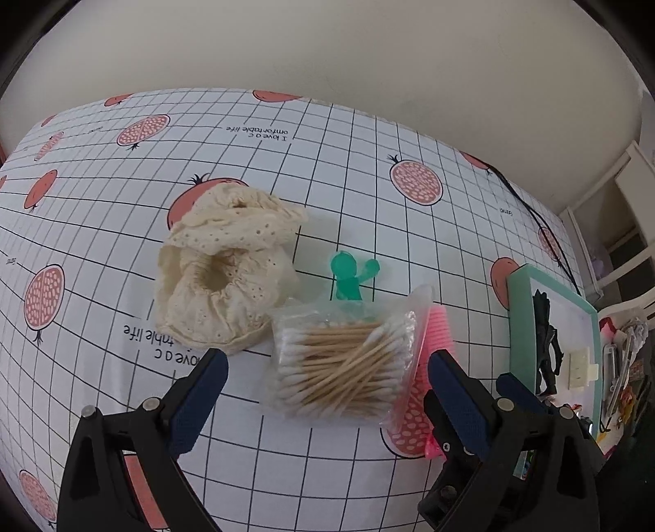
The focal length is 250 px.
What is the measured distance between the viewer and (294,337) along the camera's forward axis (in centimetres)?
11.6

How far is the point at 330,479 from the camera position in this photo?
0.117 meters

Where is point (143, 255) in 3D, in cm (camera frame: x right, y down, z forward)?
(-13.1, -1.8, 14.6)

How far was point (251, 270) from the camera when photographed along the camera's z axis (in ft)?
0.425

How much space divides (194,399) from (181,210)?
0.149 m

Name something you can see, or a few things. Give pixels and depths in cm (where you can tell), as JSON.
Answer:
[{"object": "bench", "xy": [328, 135], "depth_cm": 23.4}, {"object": "cream lace scrunchie", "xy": [229, 270]}]

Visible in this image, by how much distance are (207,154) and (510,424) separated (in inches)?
10.73

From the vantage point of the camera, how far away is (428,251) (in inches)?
7.79

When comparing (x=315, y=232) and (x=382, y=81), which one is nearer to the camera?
(x=315, y=232)

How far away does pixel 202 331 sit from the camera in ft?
0.384

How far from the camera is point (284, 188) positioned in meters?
0.193

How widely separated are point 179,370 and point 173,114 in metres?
0.286

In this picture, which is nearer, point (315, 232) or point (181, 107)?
point (315, 232)

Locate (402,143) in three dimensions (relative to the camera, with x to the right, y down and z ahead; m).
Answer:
(0.090, -0.163, 0.257)

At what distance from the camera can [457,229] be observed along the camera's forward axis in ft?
0.714

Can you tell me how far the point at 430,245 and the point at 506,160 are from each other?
34.7 centimetres

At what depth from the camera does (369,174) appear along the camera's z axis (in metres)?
0.220

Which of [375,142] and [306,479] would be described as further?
[375,142]
